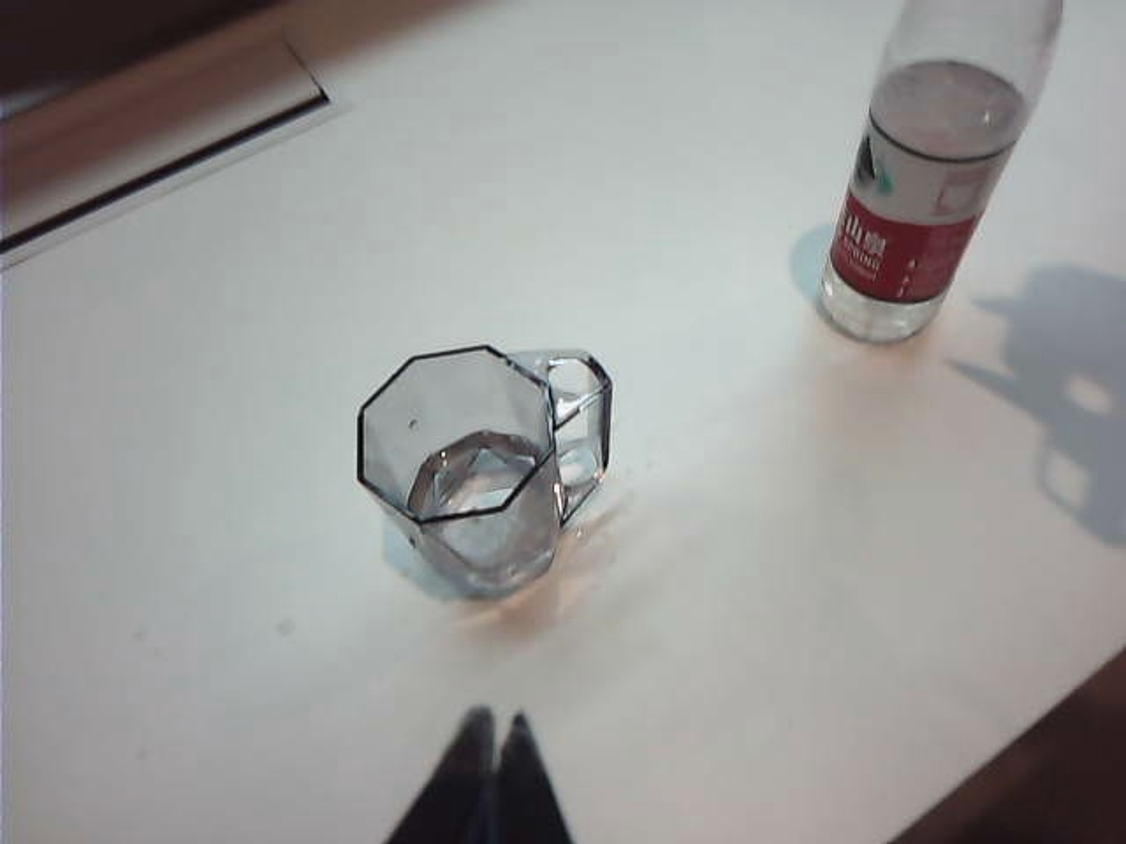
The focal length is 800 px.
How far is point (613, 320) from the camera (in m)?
0.461
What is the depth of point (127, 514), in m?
0.420
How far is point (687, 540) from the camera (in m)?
0.390
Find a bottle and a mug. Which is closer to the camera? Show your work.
Bottle: at (924, 196), depth ≈ 35.0 cm
Mug: at (479, 465), depth ≈ 39.6 cm
Compare the depths: 35.0 < 39.6
Closer to the camera: bottle
